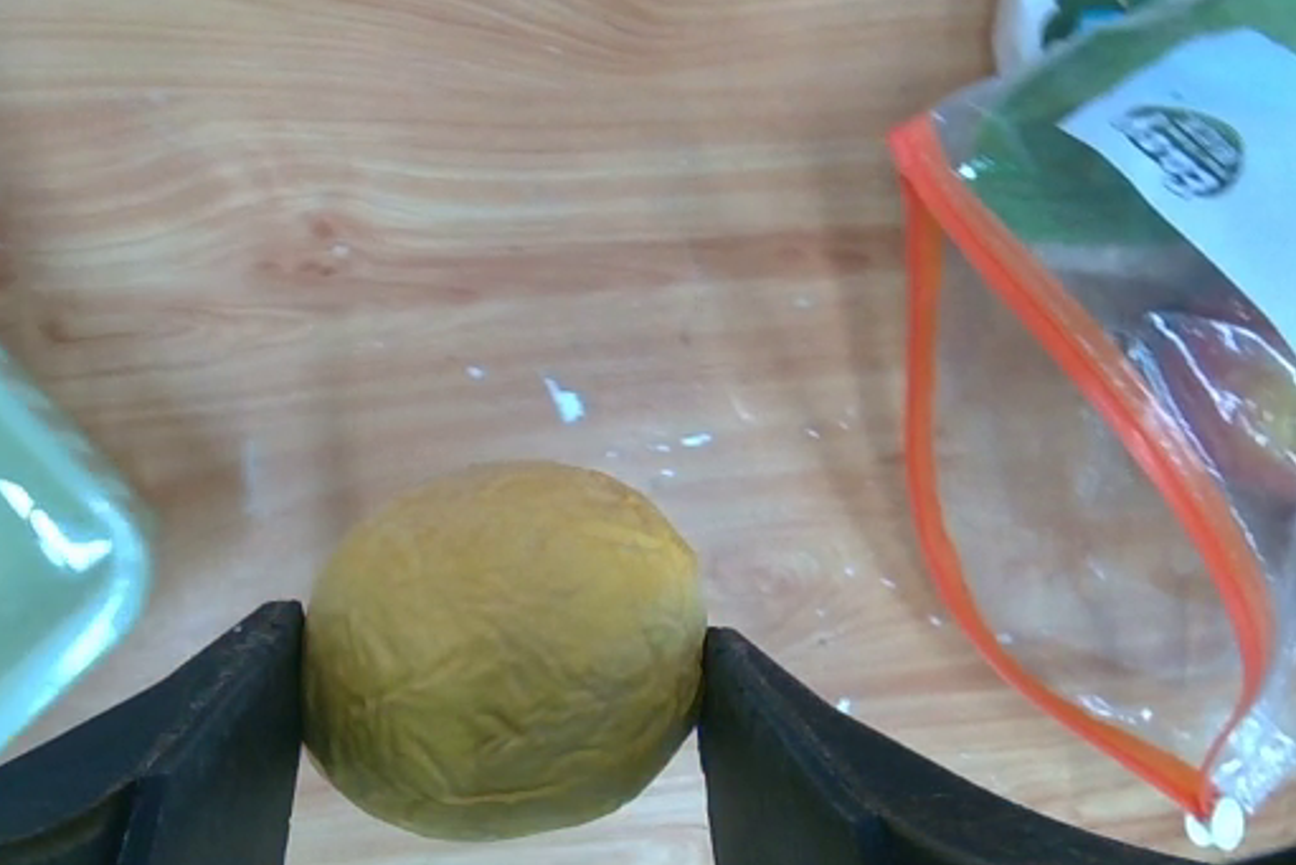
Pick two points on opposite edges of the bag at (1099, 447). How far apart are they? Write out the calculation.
True span ~ 20.1 cm
Edge pixels: (1099, 31), (1099, 744)
Apparent span = 744 - 31 = 713 px
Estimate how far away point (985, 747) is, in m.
0.326
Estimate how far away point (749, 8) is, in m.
0.296
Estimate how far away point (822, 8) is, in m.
0.300
